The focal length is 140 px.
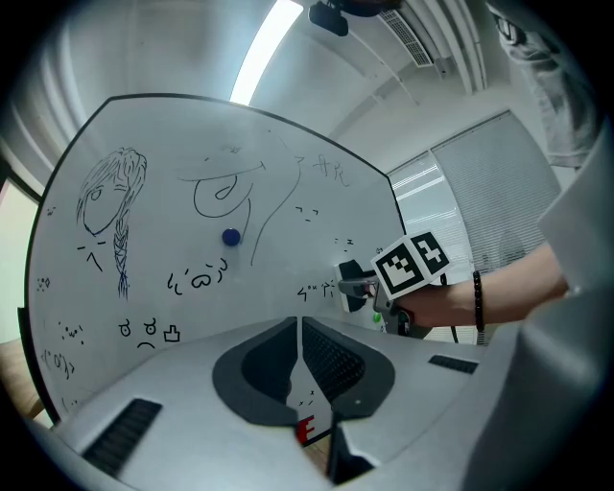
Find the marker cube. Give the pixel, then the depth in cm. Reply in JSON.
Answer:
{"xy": [411, 266], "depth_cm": 15.2}

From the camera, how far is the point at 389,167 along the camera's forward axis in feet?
5.547

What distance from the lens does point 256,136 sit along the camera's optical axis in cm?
30.8

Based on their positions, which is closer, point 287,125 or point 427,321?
point 427,321

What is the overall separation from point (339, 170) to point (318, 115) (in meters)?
2.243

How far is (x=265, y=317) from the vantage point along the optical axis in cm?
22.4

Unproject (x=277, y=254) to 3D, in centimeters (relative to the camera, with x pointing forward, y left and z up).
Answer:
(26.6, 5.3, -1.8)

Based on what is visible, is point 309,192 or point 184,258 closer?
point 184,258

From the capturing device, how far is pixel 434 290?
16.0 centimetres

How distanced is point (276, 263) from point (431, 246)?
0.243 metres

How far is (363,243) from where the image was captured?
412 millimetres

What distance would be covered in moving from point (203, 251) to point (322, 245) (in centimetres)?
23.6

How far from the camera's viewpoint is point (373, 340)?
6.7 centimetres

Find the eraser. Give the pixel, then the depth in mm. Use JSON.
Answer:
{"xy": [352, 271], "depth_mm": 310}

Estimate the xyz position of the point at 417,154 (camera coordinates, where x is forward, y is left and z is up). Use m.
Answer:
(1.349, -1.375, 1.117)

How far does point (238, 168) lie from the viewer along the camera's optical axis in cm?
26.4

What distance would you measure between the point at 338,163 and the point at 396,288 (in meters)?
0.452

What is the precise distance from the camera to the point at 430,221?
4.171ft

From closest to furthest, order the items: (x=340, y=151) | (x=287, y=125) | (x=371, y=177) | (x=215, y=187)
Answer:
(x=215, y=187) < (x=287, y=125) < (x=340, y=151) < (x=371, y=177)
